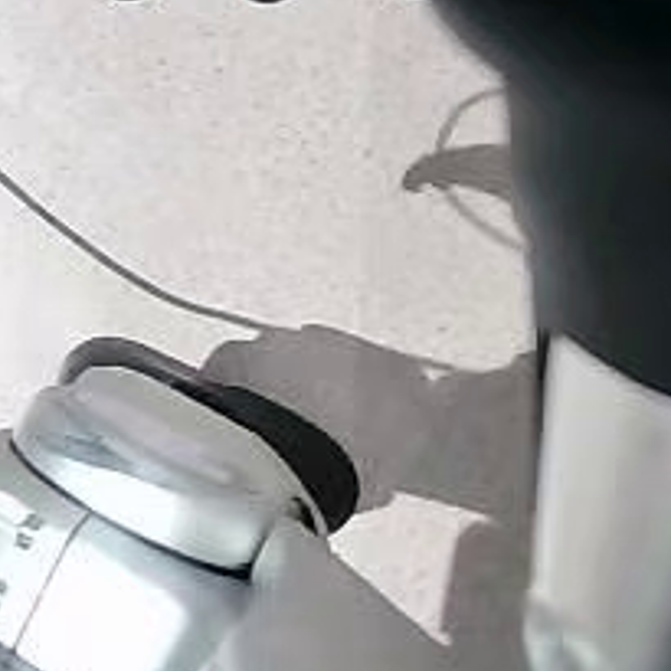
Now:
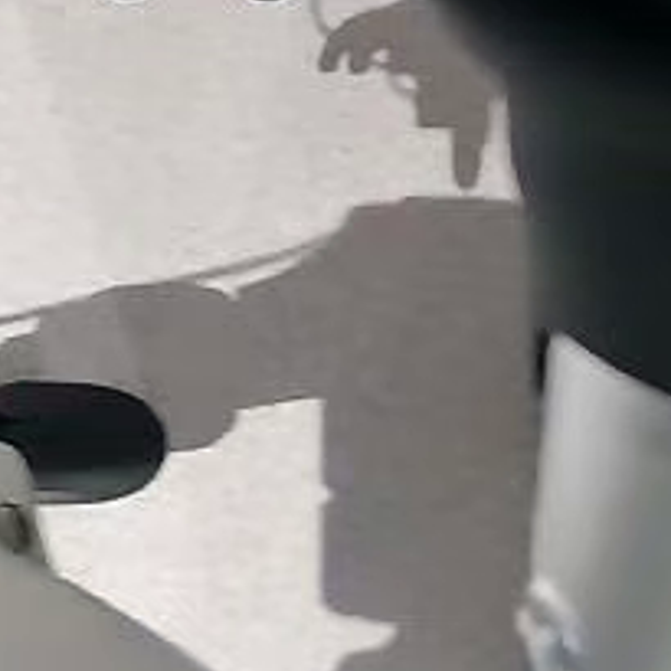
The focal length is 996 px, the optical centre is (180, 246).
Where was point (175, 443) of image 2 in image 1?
[360, 504]
